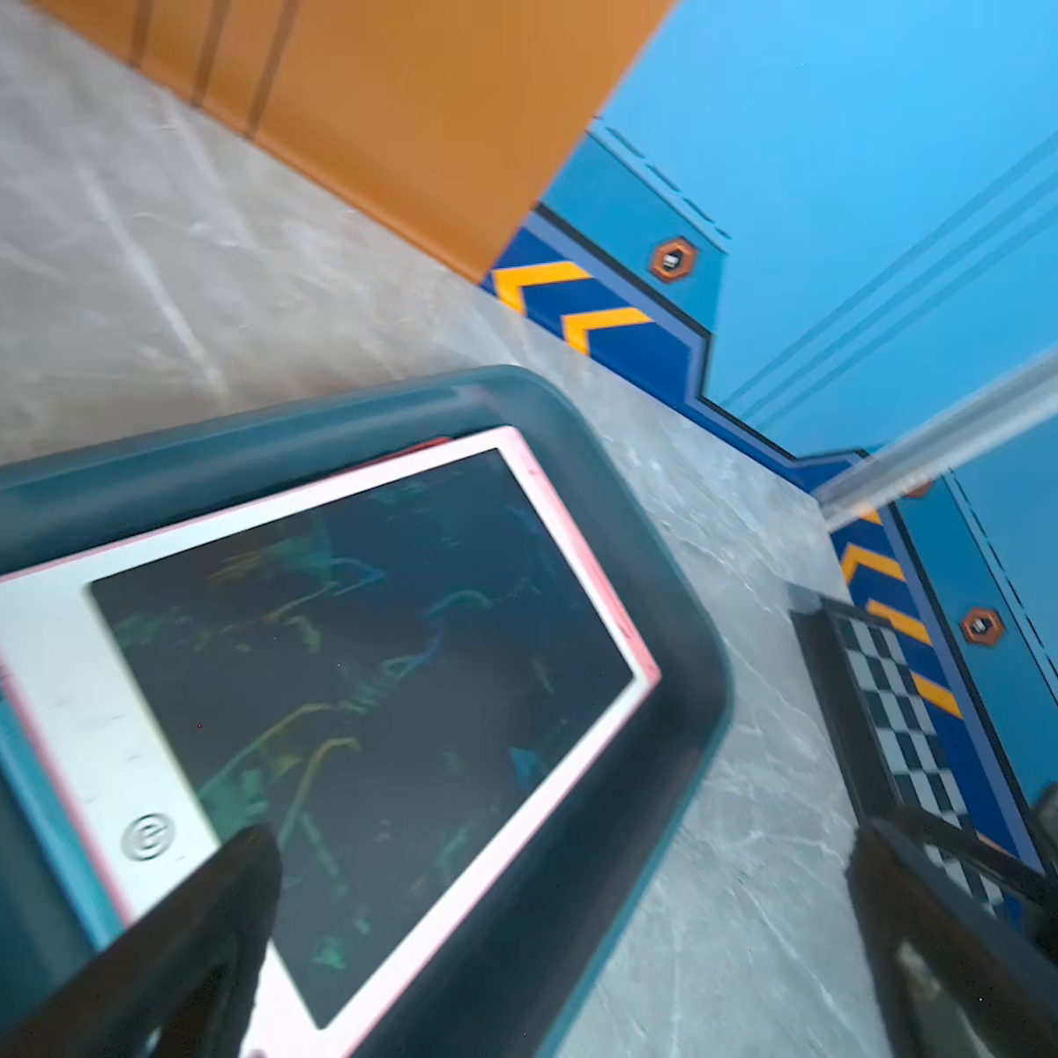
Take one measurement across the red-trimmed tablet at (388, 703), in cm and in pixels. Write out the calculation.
Real size ≈ 28.3 cm
Edge pixels: (89, 856), (613, 590)
Size in pixels = √((613 - 89)² + (856 - 590)²) = 588 px
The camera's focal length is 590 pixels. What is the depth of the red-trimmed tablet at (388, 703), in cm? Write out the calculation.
Distance = focal length · real size / size in pixels = 590 · 28.3 / 588 = 28.4 cm
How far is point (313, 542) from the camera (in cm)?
28.2
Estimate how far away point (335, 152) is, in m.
0.457
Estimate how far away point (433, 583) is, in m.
0.315
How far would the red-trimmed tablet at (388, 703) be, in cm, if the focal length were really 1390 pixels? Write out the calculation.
Distance = focal length · real size / size in pixels = 1390 · 28.3 / 588 = 66.9 cm
